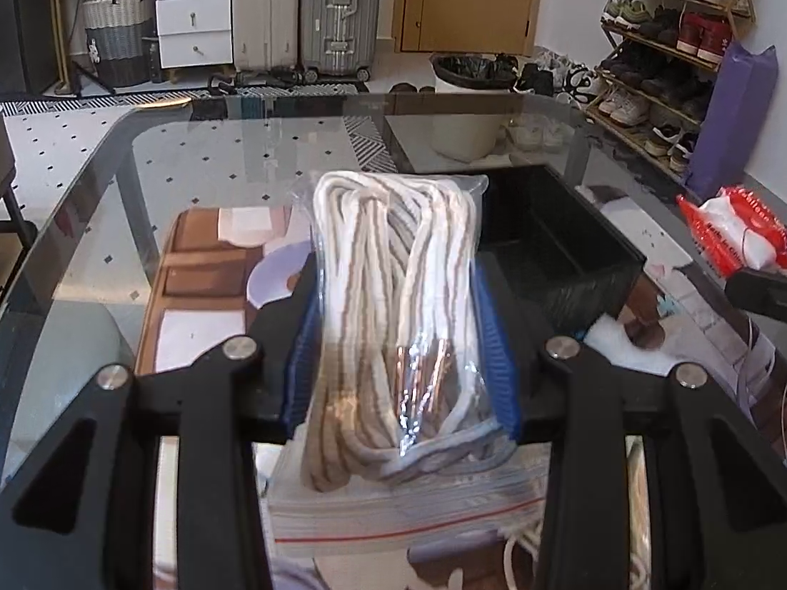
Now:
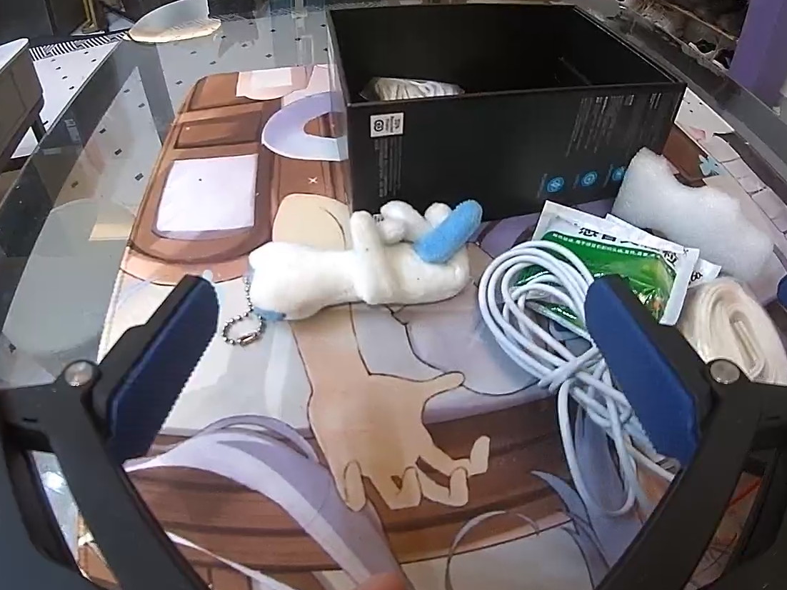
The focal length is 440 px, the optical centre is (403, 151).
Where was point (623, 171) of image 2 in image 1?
[583, 334]
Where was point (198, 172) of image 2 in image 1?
[189, 326]
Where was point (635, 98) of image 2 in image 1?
[597, 282]
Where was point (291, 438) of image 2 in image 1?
[301, 575]
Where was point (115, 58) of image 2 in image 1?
[95, 163]
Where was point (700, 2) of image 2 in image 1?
[665, 87]
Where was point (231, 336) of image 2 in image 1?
hidden
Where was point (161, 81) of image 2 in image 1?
[141, 207]
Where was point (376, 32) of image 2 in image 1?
hidden
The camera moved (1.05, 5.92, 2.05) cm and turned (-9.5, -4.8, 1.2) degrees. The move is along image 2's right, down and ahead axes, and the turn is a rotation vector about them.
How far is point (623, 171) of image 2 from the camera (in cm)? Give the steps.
Match in image 1: (583, 334)
Lens distortion: too large to triangulate
Estimated depth ≈ 22.2 cm
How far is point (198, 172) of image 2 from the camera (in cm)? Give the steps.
Match in image 1: (189, 326)
Lens distortion: too large to triangulate
Estimated depth ≈ 24.4 cm
